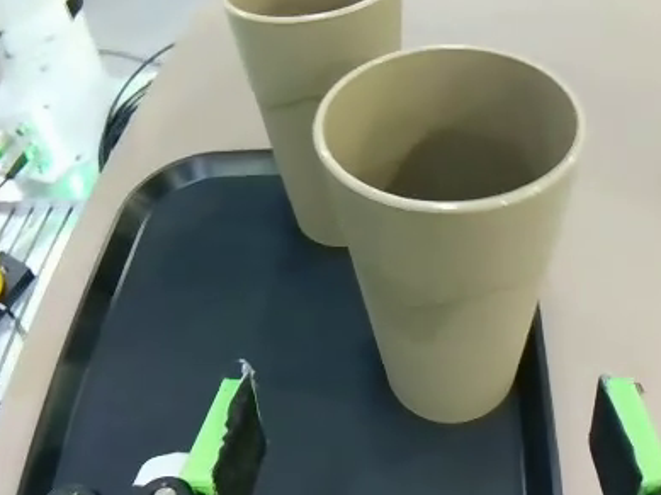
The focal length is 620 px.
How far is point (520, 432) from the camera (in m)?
0.278
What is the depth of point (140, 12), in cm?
250.1
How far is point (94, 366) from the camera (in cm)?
31.3
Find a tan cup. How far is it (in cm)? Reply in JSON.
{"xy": [449, 145], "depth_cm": 24.6}
